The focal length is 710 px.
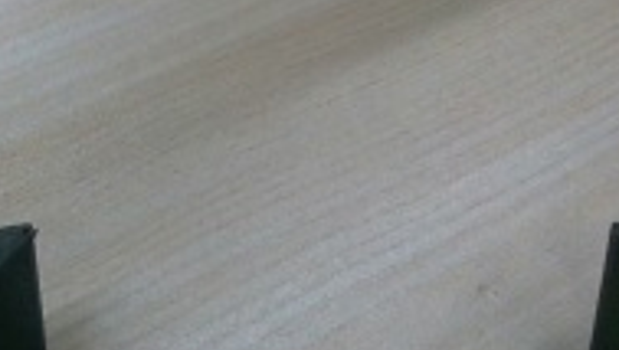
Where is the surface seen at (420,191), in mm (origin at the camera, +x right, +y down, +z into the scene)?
(19, 3, 122)

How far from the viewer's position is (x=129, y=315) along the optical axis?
106mm

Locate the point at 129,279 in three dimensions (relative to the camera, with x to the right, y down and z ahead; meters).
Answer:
(-0.028, 0.016, 0.109)

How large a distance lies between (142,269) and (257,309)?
19 mm

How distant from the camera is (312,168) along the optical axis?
0.123 metres

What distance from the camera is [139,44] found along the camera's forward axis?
0.442 feet

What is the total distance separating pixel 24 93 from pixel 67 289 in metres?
0.040

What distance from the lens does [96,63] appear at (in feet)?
0.432

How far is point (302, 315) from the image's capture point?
10.9 centimetres

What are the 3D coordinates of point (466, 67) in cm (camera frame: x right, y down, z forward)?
(2.9, -2.0, 13.7)

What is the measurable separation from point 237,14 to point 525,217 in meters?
0.066

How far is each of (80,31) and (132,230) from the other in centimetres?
4.5

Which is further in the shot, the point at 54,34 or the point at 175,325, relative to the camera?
the point at 54,34

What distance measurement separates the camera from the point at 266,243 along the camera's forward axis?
0.115 m

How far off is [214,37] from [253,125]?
2.2cm

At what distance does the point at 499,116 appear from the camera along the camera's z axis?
0.431 ft

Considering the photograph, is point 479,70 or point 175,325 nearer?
point 175,325

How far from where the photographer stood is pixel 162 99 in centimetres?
12.8

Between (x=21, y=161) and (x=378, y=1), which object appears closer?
(x=21, y=161)

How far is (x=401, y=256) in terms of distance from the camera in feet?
0.378

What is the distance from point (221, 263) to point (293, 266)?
0.038ft
